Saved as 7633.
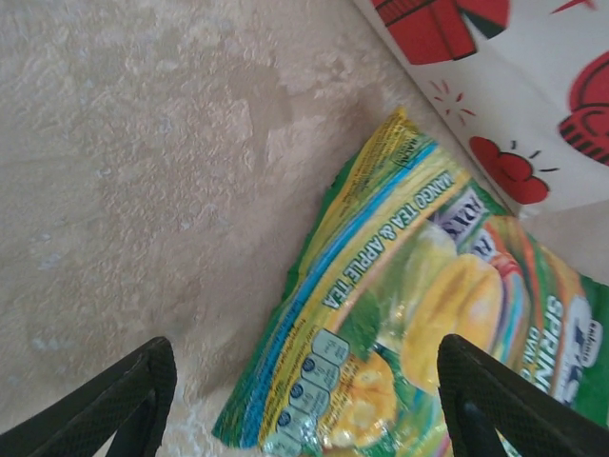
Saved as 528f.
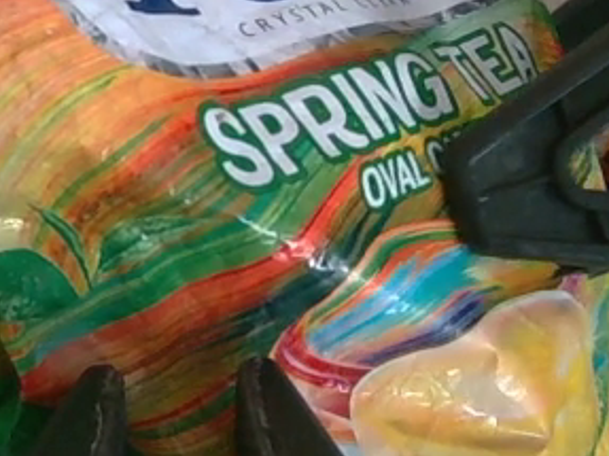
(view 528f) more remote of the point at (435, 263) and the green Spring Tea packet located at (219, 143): point at (435, 263)
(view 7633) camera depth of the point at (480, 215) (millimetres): 141
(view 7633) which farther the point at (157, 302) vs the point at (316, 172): point at (316, 172)
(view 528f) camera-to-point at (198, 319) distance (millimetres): 89
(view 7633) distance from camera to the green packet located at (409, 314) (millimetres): 124
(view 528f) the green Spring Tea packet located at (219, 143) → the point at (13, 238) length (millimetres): 24
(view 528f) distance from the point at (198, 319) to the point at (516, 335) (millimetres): 48
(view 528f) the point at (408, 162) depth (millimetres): 112
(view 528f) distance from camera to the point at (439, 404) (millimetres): 109
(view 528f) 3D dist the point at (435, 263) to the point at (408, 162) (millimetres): 13
